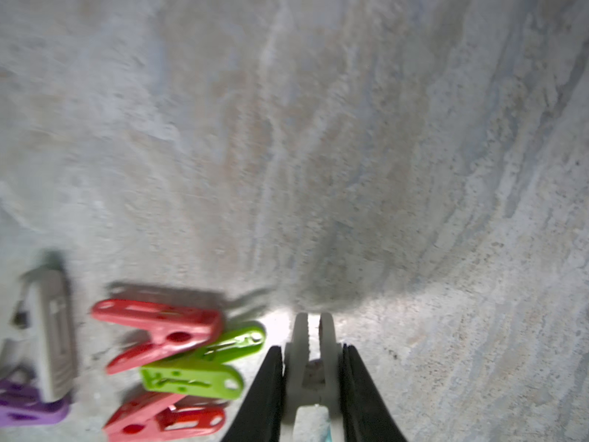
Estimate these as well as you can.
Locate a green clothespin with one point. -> <200, 368>
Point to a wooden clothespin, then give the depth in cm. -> Can't see any wooden clothespin
